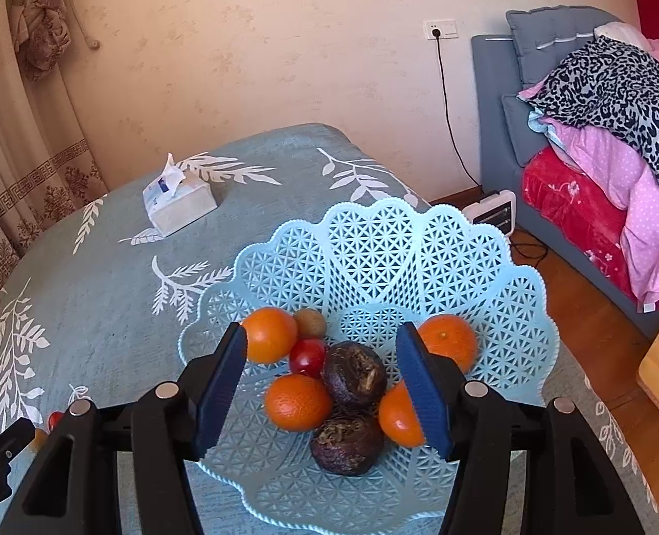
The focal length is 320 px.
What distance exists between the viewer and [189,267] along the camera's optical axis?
32.5 centimetres

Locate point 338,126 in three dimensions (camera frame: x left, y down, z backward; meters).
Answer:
(-0.038, -0.564, -1.173)

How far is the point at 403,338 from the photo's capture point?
0.111 meters

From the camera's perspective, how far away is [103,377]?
227mm

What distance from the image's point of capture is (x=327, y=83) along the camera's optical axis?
3.477 feet

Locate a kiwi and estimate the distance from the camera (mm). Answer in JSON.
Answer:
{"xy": [310, 322], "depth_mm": 205}

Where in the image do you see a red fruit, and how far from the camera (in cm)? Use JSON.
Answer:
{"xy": [307, 357], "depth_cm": 18.5}

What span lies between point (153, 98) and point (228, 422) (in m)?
1.185

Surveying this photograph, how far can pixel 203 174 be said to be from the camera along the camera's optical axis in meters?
0.503

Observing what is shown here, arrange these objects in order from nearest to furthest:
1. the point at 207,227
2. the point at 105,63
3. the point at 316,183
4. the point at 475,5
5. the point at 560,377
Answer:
the point at 560,377
the point at 207,227
the point at 316,183
the point at 105,63
the point at 475,5

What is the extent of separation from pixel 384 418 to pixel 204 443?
105mm

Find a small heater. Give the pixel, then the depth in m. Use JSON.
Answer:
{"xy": [494, 212], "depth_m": 1.159}

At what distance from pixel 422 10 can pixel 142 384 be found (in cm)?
147.9

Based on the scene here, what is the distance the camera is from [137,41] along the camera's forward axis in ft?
2.473

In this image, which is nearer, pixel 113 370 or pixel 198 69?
pixel 113 370

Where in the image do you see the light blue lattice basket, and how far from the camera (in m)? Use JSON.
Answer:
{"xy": [373, 253], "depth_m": 0.238}

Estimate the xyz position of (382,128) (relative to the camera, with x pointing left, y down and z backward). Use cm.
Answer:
(-22.9, -58.5, -122.2)

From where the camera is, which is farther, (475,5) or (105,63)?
(475,5)

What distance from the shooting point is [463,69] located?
1135mm

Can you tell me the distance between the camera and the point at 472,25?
1.009 m

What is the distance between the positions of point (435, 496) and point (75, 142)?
4.431 ft
